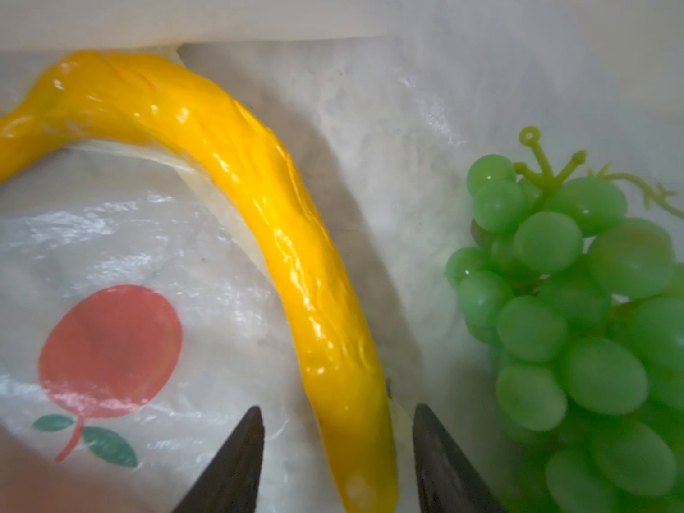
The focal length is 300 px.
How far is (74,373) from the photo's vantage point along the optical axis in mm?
109

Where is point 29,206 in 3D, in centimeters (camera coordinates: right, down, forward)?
(-11.9, -1.8, 11.4)

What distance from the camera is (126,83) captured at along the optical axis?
9.5 cm

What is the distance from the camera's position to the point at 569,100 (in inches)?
5.95

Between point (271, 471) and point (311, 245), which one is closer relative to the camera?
point (311, 245)

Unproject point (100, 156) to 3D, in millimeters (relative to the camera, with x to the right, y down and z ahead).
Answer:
(-96, -37, 119)

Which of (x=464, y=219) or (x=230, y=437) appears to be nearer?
(x=230, y=437)

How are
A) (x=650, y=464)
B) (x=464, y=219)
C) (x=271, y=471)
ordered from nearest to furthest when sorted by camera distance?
(x=650, y=464)
(x=271, y=471)
(x=464, y=219)

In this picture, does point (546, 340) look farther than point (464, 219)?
No

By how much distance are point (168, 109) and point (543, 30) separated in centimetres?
18.1

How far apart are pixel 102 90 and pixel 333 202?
0.281 feet

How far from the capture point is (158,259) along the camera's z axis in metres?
0.118

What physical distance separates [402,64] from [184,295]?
135mm

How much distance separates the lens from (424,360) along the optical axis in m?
0.126

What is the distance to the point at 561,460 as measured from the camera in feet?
0.306

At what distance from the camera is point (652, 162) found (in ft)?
0.503

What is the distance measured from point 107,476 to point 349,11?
0.666 feet

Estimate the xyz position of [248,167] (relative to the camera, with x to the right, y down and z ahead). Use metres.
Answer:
(-0.029, -0.026, 0.093)

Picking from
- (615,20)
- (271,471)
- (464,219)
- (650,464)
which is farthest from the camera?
(615,20)

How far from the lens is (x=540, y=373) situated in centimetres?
8.6

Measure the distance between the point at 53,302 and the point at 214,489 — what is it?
97 mm

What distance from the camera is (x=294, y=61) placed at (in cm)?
13.4

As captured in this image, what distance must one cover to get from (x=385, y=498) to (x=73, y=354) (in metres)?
0.118
